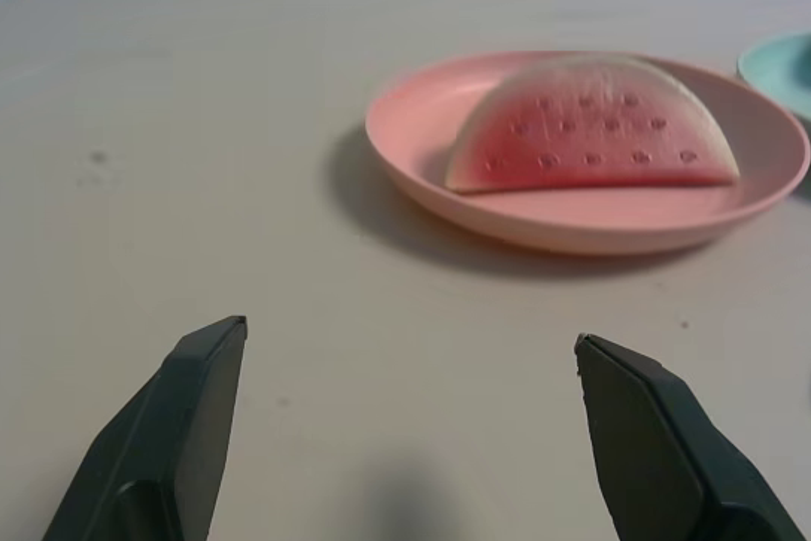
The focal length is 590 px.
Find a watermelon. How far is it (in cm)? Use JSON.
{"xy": [583, 119], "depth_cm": 26.0}
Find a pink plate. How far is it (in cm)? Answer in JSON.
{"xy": [415, 119], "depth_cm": 29.8}
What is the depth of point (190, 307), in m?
0.228
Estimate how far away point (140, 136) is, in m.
0.342
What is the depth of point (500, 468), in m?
0.165
